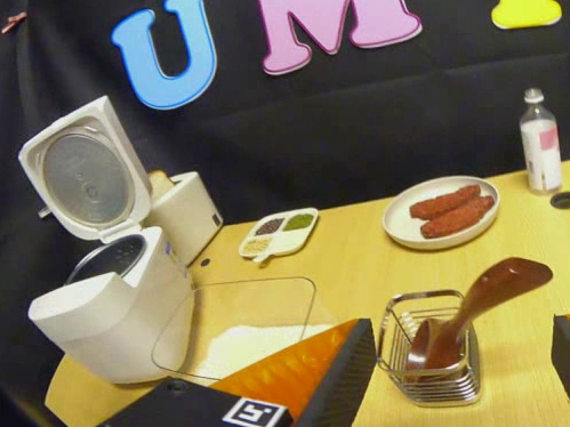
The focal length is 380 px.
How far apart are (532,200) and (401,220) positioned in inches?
8.82

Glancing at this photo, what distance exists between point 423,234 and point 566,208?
0.742 feet

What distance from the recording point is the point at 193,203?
0.847 m

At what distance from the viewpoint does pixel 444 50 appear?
615 mm

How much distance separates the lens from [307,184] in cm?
87.7

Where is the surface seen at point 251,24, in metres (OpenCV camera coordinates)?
(-0.115, -0.448, 0.720)

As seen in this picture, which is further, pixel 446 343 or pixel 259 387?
pixel 446 343

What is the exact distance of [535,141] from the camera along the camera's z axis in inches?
17.15

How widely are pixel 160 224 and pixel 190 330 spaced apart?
0.977ft

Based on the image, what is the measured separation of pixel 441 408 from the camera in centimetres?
27.1

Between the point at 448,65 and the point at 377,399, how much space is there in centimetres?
68.0

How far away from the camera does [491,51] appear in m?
0.581

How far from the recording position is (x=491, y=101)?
63.5cm

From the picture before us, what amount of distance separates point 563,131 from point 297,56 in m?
0.632

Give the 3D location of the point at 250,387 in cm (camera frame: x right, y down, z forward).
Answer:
(-1.8, 6.2, 10.7)

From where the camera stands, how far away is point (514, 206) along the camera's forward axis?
0.493 m

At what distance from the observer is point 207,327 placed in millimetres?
562

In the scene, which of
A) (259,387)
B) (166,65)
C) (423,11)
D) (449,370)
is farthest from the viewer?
(166,65)

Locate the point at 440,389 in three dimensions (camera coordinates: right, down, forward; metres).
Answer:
(0.104, 0.167, 0.249)

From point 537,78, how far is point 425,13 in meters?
0.292

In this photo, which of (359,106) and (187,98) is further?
(187,98)

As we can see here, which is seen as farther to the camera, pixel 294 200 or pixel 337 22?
pixel 294 200

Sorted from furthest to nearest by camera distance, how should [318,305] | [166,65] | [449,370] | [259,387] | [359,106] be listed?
[166,65] > [359,106] > [318,305] > [449,370] > [259,387]
